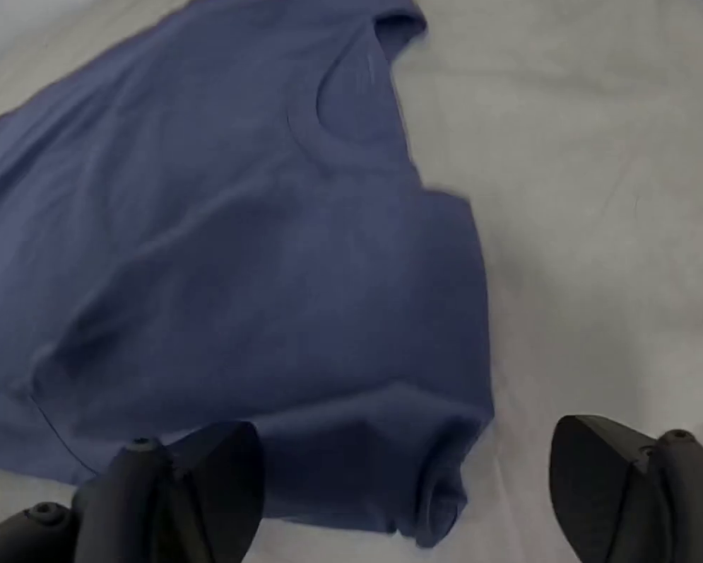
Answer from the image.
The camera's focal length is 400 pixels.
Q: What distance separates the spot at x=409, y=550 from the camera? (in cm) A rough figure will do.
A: 13
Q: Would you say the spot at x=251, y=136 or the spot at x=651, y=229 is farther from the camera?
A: spot at x=251, y=136
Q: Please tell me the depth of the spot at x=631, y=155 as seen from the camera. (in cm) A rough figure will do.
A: 17
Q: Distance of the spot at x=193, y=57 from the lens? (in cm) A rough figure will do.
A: 31
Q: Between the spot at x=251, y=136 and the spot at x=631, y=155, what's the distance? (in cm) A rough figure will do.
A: 22
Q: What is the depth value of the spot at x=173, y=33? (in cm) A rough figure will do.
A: 34
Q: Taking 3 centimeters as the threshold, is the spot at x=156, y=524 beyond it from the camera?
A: yes
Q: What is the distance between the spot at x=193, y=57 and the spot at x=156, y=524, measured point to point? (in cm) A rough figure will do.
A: 37
